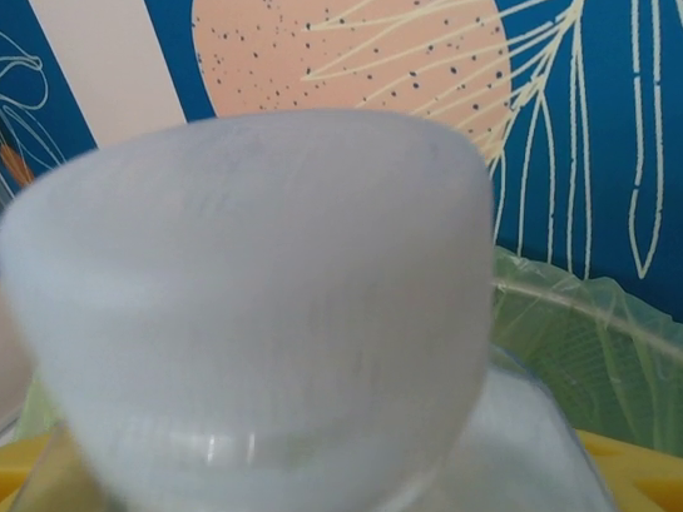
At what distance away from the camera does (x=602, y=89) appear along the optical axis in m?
0.175

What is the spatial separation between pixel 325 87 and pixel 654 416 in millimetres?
193

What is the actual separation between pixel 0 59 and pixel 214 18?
0.264 metres

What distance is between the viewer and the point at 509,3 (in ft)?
0.574

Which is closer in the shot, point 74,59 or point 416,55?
point 416,55

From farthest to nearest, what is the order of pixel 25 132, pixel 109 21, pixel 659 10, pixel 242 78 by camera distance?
pixel 25 132 > pixel 109 21 > pixel 242 78 > pixel 659 10

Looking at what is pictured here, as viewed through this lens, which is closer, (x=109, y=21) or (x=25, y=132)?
(x=109, y=21)

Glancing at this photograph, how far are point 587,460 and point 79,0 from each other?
355 mm

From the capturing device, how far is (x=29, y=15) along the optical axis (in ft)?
1.109

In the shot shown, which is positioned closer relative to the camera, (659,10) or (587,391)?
(659,10)

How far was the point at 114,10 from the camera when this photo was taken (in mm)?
288

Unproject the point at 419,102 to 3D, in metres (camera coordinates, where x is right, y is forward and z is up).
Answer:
(0.033, 0.215, 0.066)

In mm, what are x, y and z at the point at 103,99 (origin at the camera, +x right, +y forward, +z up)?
(-170, 346, 112)

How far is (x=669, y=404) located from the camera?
172 mm

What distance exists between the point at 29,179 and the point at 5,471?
0.533 metres

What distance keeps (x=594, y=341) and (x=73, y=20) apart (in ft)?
1.151

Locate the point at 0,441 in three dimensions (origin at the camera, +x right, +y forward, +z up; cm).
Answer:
(-39.9, 54.9, -21.7)

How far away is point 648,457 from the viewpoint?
76mm

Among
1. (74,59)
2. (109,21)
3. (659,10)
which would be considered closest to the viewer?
(659,10)

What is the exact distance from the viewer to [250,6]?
23.4 centimetres

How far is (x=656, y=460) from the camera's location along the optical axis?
0.247 feet

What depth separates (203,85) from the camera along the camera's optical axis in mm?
282

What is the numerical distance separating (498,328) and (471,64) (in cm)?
11.0
